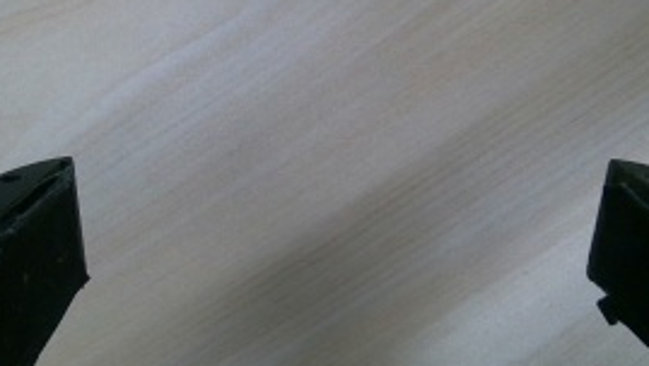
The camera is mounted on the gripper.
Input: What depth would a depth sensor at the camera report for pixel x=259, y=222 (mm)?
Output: 146mm.
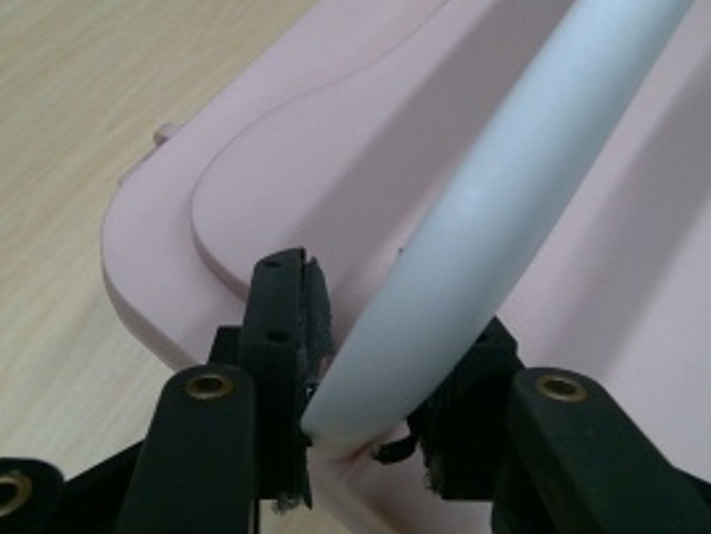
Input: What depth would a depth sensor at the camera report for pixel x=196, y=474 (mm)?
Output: 55mm.
